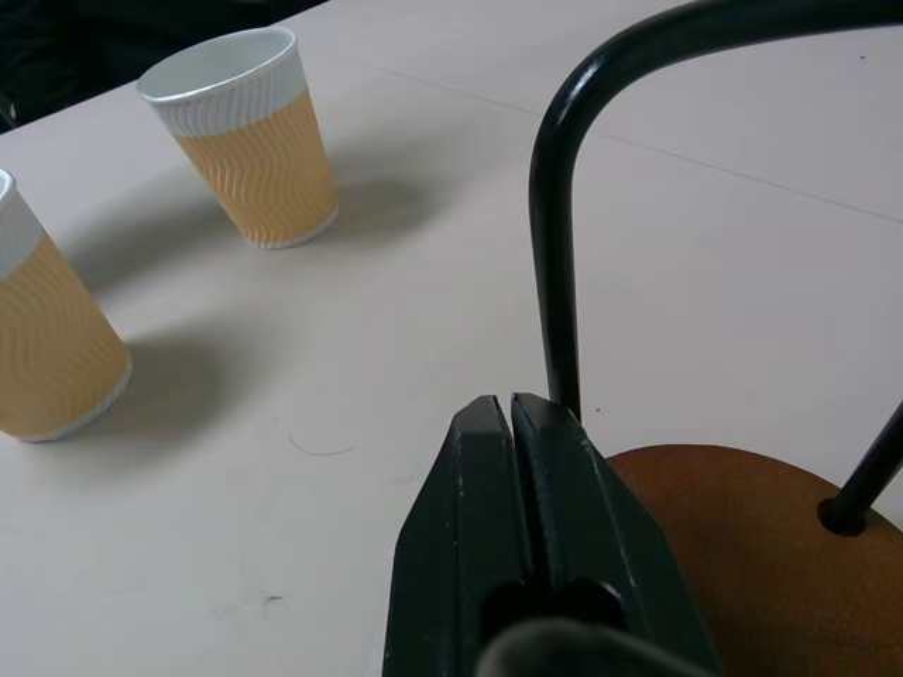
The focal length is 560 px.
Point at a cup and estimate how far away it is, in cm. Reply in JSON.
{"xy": [230, 95], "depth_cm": 23.5}
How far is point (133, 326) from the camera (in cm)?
26.9
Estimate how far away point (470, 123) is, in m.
0.35
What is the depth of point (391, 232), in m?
0.28
